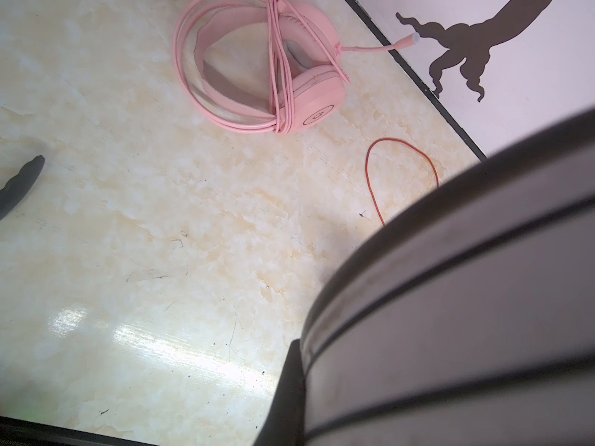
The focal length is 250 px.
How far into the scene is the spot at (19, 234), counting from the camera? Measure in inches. Roughly 11.4 in.
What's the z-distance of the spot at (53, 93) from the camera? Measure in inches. Estimated at 11.5 in.
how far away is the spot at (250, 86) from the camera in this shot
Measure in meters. Looks like 0.373 m.
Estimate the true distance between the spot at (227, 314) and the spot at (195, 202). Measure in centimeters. Roughly 15.9 cm in a straight line.
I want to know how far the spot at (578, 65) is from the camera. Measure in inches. Looks like 15.1 in.
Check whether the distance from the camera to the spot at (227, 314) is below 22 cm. no
